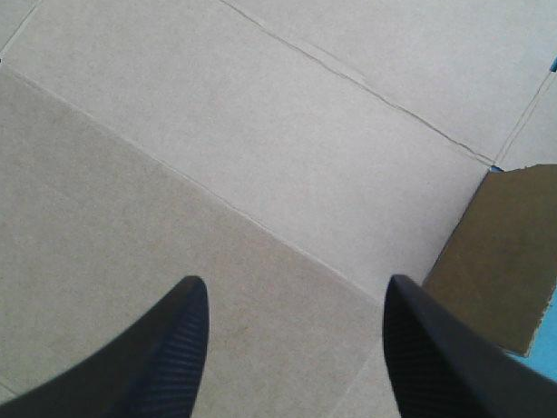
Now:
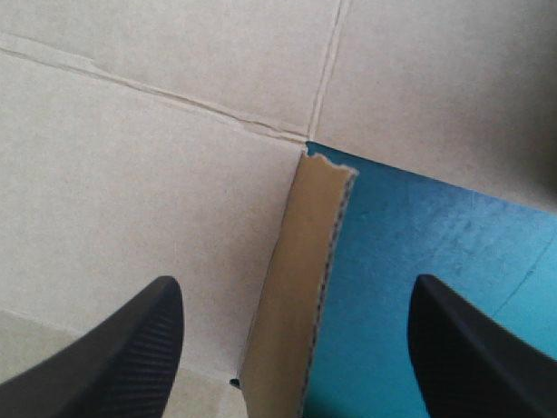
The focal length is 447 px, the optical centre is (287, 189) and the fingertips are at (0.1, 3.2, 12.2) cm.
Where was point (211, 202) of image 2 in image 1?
[417, 187]
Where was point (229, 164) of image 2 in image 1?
[435, 165]
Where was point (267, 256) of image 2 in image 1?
[447, 234]
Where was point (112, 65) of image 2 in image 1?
[376, 83]
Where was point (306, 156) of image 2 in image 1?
[495, 173]
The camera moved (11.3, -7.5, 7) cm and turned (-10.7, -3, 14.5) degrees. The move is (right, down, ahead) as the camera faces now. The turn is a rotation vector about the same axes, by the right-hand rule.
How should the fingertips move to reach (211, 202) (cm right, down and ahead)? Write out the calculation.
Match in image 1: (417, 187)
Lens distortion: small
With the camera's turn undone = (417, 187) rotated by (10.7, 3, -14.5) degrees = (431, 65)
Shift in x = 431 - 211 = 220 px
Pixels from centre = 431 - 287 = 144 px
Depth = (focal length * move right - pixels from centre * move ahead) / shift = (447 * 11.3 - 144 * 7) / 220 = (5051.1 - 1008) / 220 = 4043.1 / 220 = 18.4 cm
Right of the camera = (x - centre x) * depth / focal length = (211 - 287) * 18.4 / 447 = -3.1 cm
Down from the camera = (y - centre y) * depth / focal length = (202 - 189) * 18.4 / 447 = 0.5 cm
Offset = (right, down, depth) - fingertips = (-3.1, 0.5, 18.4) - (0.1, 3.2, 12.2) = (-3.2, -2.7, 6.2) cm
Is that point where the fingertips would close? no
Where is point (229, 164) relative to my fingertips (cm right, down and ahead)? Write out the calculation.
Match in image 1: (435, 165)
Lens distortion: small
With the camera's turn undone = (435, 165) rotated by (10.7, 3, -14.5) degrees = (445, 37)
Shift in x = 445 - 229 = 216 px
Pixels from centre = 445 - 287 = 158 px
Depth = (focal length * move right - pixels from centre * move ahead) / shift = (447 * 11.3 - 158 * 7) / 216 = (5051.1 - 1106) / 216 = 3945.1 / 216 = 18.3 cm
Right of the camera = (x - centre x) * depth / focal length = (229 - 287) * 18.3 / 447 = -2.4 cm
Down from the camera = (y - centre y) * depth / focal length = (164 - 189) * 18.3 / 447 = -1.0 cm
Offset = (right, down, depth) - fingertips = (-2.4, -1.0, 18.3) - (0.1, 3.2, 12.2) = (-2.5, -4.2, 6.1) cm
Is that point where the fingertips would close? no
